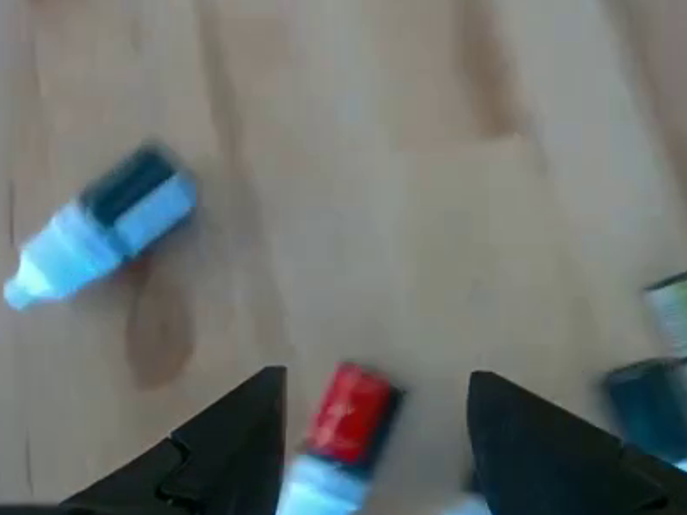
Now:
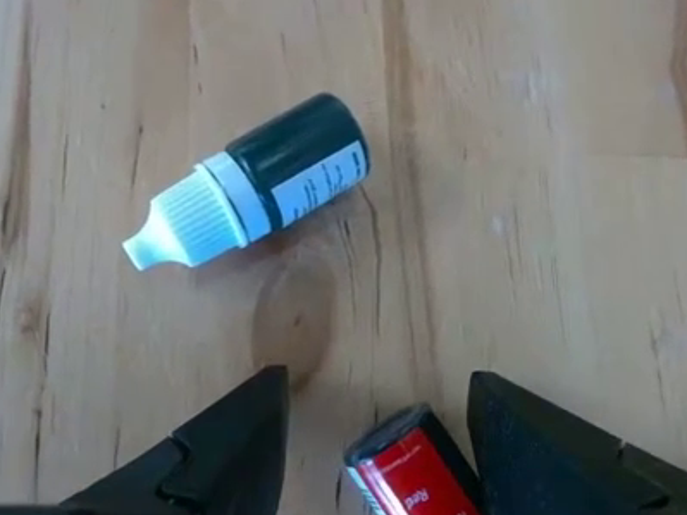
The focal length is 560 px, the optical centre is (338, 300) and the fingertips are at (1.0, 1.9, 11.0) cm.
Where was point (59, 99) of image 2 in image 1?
out of view
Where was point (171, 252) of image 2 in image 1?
[42, 290]
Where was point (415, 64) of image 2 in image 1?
[236, 100]
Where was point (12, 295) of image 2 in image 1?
out of view
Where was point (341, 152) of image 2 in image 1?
[165, 190]
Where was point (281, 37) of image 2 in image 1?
[122, 99]
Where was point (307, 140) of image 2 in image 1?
[135, 185]
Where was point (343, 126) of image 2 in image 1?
[161, 169]
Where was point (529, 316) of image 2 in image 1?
[360, 291]
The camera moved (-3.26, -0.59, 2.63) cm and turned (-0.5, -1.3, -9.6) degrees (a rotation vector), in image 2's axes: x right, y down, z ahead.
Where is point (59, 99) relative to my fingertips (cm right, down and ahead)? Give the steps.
In image 1: out of view, so can't triangulate
Depth by eye ≈ 11.5 cm
Right of the camera = (x − centre x) × depth ÷ focal length = (59 − 338) × 11.5 ÷ 560 = -5.7 cm
Down from the camera = (y − centre y) × depth ÷ focal length = (99 − 300) × 11.5 ÷ 560 = -4.1 cm
From the fingertips = (right, down, depth) − fingertips = (-5.7, -4.1, 11.5) − (1.0, 1.9, 11.0) = (-6.7, -6.0, 0.5) cm
Between the fingers? no
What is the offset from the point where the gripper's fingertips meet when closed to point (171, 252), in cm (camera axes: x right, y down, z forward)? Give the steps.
In image 1: (42, 290)
Lens distortion: small
Without the rotation = (42, 290) rotated by (0.5, 1.3, 9.6) degrees = (64, 238)
Parallax in x = 64 − 171 = -107 px
Pixels from centre = 64 − 338 = -274 px
Depth = (focal length × move right − pixels from centre × move ahead) ÷ parallax = (560 × (-3.26) − (-274) × 2.63) ÷ (-107) = (-1825.6 − (-720.62)) ÷ (-107) = -1104.98 ÷ (-107) = 10.3 cm
Right of the camera = (x − centre x) × depth ÷ focal length = (171 − 338) × 10.3 ÷ 560 = -3.1 cm
Down from the camera = (y − centre y) × depth ÷ focal length = (252 − 300) × 10.3 ÷ 560 = -0.9 cm
From the fingertips = (right, down, depth) − fingertips = (-3.1, -0.9, 10.3) − (1.0, 1.9, 11.0) = (-4.1, -2.8, -0.7) cm
Between the fingers? no
